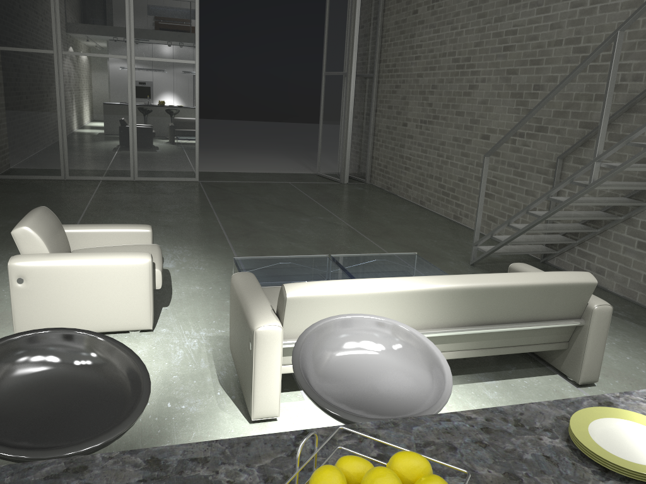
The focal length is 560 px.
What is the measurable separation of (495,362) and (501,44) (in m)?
4.52

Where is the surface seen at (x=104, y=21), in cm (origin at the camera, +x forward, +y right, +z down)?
(884, -345, -348)

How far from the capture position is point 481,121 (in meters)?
7.13

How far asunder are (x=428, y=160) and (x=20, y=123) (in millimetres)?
6450

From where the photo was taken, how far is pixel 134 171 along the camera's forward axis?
9555mm

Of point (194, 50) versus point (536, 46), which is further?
point (194, 50)

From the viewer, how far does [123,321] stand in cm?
362

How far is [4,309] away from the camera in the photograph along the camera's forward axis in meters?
3.97

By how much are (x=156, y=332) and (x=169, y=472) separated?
9.70 feet

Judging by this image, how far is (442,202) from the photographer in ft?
26.7

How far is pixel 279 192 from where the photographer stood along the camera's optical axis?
9.27 m

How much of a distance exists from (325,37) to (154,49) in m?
3.37

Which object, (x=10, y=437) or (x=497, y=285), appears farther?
(x=497, y=285)

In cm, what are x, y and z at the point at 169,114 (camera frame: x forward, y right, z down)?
(947, -260, -216)

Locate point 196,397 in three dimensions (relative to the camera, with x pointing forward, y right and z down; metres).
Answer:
(2.98, -0.67, 0.83)

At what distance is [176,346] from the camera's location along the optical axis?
356 cm

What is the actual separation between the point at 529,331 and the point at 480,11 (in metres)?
5.26

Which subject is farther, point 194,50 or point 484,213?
point 194,50

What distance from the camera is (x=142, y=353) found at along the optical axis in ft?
11.3

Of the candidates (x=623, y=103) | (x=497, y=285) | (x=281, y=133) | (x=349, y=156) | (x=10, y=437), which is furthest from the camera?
(x=281, y=133)

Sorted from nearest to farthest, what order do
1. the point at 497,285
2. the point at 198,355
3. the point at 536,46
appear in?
the point at 497,285, the point at 198,355, the point at 536,46

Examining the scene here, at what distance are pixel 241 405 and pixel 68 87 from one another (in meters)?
7.77

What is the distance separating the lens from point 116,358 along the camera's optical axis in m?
1.55
